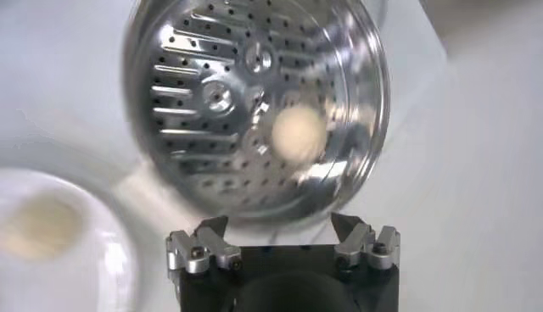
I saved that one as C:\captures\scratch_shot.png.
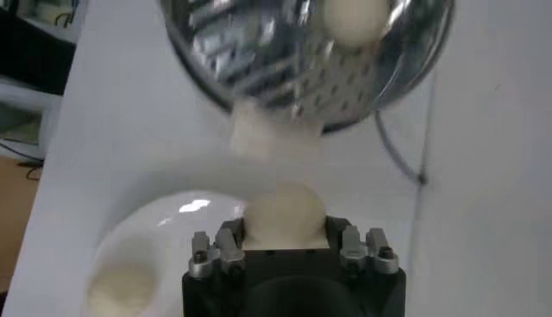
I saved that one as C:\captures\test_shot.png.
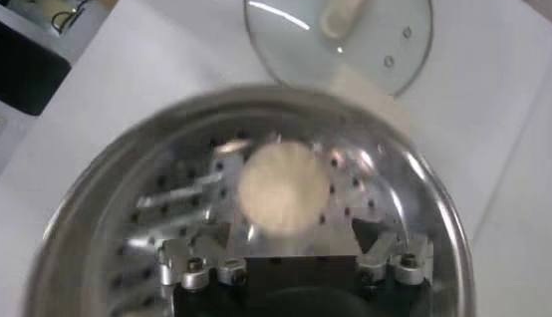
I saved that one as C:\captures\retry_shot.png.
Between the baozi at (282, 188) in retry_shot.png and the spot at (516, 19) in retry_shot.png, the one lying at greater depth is the spot at (516, 19) in retry_shot.png.
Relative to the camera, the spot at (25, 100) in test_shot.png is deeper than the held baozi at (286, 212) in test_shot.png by 632 mm.
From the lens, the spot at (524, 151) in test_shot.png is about 521 mm away.
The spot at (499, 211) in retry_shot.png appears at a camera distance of 482 mm.
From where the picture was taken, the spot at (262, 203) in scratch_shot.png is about 340 mm away.
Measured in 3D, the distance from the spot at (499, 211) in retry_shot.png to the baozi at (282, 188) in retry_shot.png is 398 mm.
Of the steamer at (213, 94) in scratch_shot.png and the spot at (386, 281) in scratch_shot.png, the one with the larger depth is the steamer at (213, 94) in scratch_shot.png.
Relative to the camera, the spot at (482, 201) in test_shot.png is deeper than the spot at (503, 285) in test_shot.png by 99 mm.
